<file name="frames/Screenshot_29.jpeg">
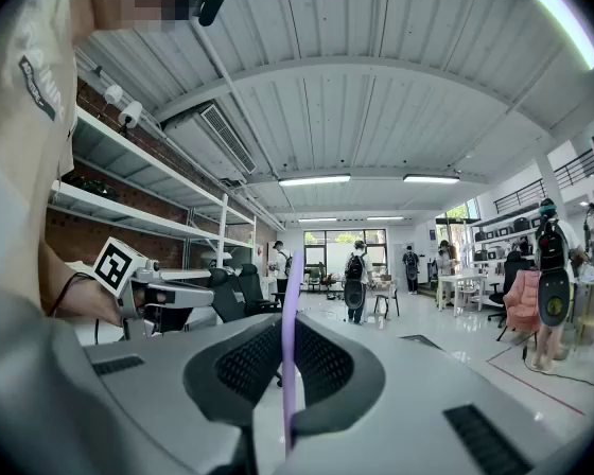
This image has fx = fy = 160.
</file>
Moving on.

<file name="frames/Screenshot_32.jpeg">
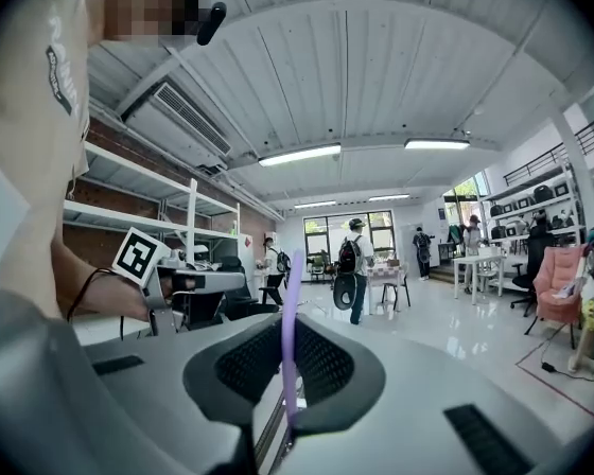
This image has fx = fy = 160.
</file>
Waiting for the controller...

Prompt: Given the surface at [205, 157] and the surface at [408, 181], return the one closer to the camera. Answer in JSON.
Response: {"value": "surface at [205, 157]"}

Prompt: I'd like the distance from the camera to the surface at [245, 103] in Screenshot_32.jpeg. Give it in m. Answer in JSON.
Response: {"value_m": 1.5}

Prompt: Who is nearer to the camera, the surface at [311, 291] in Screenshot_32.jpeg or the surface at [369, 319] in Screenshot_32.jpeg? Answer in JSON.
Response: {"value": "surface at [369, 319] in Screenshot_32.jpeg"}

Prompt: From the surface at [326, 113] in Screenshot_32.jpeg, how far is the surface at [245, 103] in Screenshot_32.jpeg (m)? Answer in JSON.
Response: {"value_m": 1.0}

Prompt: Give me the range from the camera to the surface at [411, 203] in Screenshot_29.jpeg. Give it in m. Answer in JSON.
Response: {"value_m": 4.1}

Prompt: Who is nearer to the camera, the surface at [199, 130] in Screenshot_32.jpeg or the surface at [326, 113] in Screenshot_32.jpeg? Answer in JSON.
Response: {"value": "surface at [199, 130] in Screenshot_32.jpeg"}

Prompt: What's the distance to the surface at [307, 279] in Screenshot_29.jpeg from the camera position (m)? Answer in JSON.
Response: {"value_m": 5.2}

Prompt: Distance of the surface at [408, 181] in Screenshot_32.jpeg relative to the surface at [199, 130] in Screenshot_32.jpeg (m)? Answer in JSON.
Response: {"value_m": 4.5}

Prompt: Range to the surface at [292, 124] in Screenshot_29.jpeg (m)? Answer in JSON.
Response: {"value_m": 1.8}

